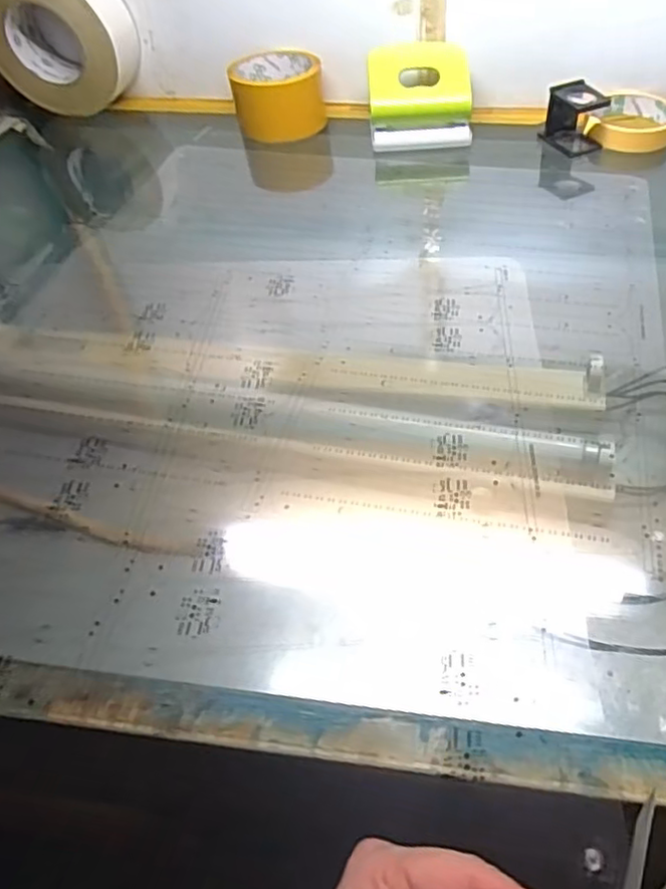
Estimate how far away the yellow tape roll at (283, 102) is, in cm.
65.6
